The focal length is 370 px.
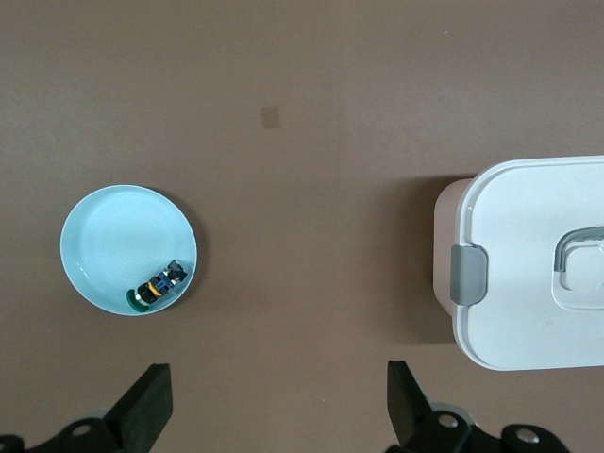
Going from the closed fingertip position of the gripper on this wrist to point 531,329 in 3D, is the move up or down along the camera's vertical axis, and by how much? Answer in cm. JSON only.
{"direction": "down", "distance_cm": 4.7}

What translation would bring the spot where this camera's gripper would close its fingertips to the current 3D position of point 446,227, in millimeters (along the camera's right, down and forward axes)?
(182, -65, 278)

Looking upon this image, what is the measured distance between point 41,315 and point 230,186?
337 millimetres

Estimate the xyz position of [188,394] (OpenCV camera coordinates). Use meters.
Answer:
(-0.179, 0.251, 0.558)

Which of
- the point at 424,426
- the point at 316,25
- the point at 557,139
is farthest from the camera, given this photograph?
the point at 557,139

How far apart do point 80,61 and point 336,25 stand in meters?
0.342

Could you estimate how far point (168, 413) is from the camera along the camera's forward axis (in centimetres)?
14.8

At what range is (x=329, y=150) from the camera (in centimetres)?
51.0

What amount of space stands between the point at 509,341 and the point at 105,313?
1.755 ft

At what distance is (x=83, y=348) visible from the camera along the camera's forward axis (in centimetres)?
54.0

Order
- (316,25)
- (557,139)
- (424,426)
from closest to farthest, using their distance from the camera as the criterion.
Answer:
(424,426)
(316,25)
(557,139)

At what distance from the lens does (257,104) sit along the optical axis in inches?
19.54

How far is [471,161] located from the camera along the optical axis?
52.1 centimetres

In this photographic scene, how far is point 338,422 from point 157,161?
18.91 inches

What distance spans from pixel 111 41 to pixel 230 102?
0.172 m

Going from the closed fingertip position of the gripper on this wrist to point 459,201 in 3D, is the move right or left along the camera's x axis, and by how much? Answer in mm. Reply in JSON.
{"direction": "right", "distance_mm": 173}

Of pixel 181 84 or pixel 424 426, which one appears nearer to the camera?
pixel 424 426

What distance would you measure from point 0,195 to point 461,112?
0.650 metres

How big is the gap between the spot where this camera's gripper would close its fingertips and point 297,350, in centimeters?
40.9

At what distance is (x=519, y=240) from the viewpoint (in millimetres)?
382

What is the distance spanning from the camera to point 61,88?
0.483 metres

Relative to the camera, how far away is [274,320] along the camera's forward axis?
54.5cm

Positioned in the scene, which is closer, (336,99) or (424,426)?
(424,426)

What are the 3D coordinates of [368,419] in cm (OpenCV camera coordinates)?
(10.1, 30.1, 57.9)

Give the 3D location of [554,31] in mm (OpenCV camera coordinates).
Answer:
(343, -274, 499)

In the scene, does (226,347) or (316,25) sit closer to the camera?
(316,25)

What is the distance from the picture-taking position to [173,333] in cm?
54.2
